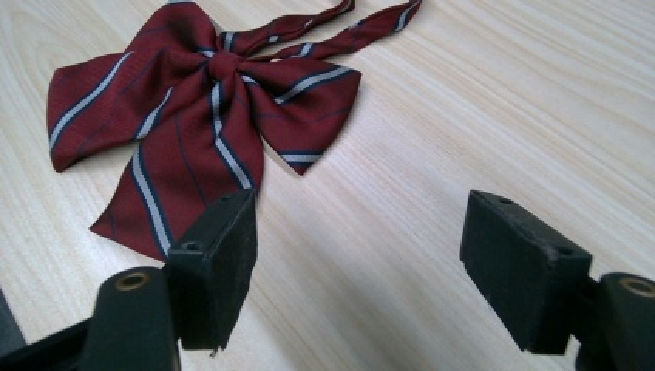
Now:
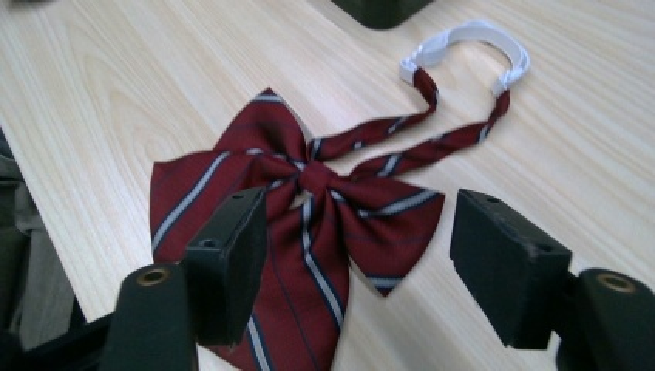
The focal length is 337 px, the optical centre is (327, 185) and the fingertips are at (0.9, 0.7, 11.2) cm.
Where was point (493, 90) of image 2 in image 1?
out of view
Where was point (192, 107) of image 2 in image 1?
[103, 21]
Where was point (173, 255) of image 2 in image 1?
[71, 150]
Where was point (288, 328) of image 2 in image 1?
[194, 207]
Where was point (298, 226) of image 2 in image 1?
[208, 112]
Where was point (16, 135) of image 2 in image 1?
out of view
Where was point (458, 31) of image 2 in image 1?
out of view
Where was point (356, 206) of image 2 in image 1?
[267, 86]
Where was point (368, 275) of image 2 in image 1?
[281, 153]
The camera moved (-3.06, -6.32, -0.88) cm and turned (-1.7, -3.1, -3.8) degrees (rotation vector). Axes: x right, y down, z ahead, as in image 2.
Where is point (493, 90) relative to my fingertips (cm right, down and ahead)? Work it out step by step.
Match in image 1: out of view, so can't triangulate
Depth ≈ 19.8 cm
Right of the camera = (x - centre x) × depth / focal length = (493 - 327) × 19.8 / 337 = 9.8 cm
Down from the camera = (y - centre y) × depth / focal length = (90 - 185) × 19.8 / 337 = -5.6 cm
Offset = (right, down, depth) - fingertips = (9.8, -5.6, 19.8) - (0.9, 0.7, 11.2) = (8.9, -6.3, 8.6) cm
Would closing now pinch that exact spot? no
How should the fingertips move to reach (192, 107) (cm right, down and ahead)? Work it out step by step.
Match in image 1: (103, 21)
Lens distortion: small
With the camera's turn undone = (103, 21) rotated by (1.7, 3.1, 3.8) degrees = (137, 0)
Shift in y = 0 - 107 = -107 px
Pixels from centre = 0 - 185 = -185 px
Depth = (focal length × move down - pixels from centre × move ahead) / shift = (337 × (-6.32) - (-185) × (-0.88)) / (-107) = (-2129.84 - 162.8) / (-107) = -2292.64 / (-107) = 21.4 cm
Right of the camera = (x - centre x) × depth / focal length = (192 - 327) × 21.4 / 337 = -8.6 cm
Down from the camera = (y - centre y) × depth / focal length = (107 - 185) × 21.4 / 337 = -5.0 cm
Offset = (right, down, depth) - fingertips = (-8.6, -5.0, 21.4) - (0.9, 0.7, 11.2) = (-9.5, -5.7, 10.2) cm
Would closing now pinch that exact spot? no
